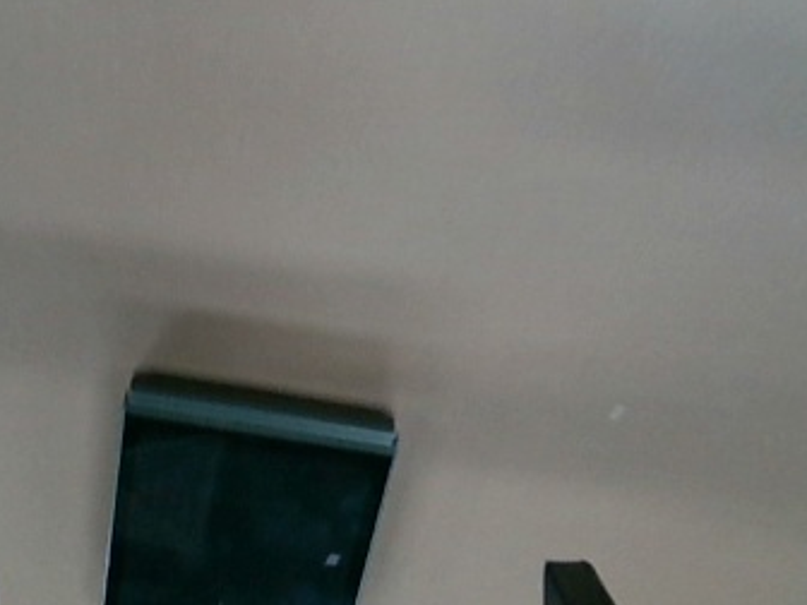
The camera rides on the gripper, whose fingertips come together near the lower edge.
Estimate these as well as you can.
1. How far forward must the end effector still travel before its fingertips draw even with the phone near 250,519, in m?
0.079
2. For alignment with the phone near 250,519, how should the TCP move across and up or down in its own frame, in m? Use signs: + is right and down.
-0.010, 0.022
